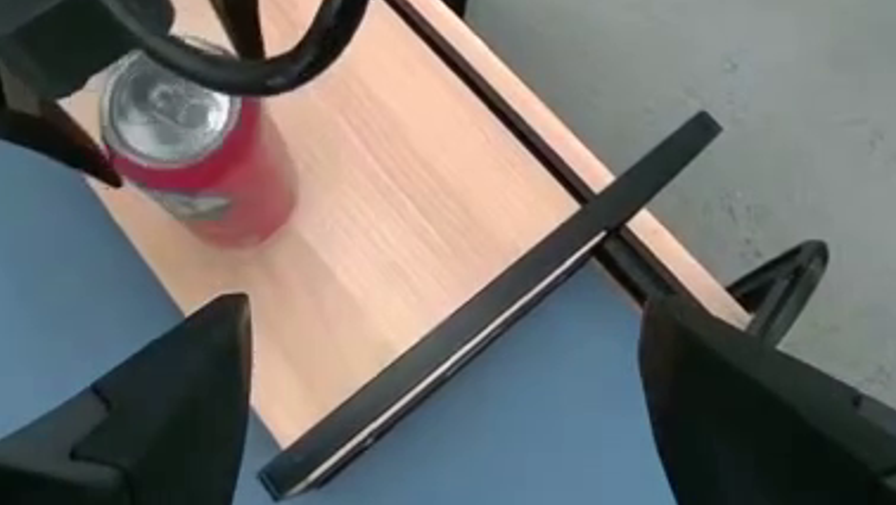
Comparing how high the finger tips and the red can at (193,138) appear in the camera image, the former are lower.
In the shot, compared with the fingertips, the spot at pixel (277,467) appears lower.
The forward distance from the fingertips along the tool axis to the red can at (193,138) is 0.183 m.
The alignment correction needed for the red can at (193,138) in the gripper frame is 0.083 m left and 0.024 m down.
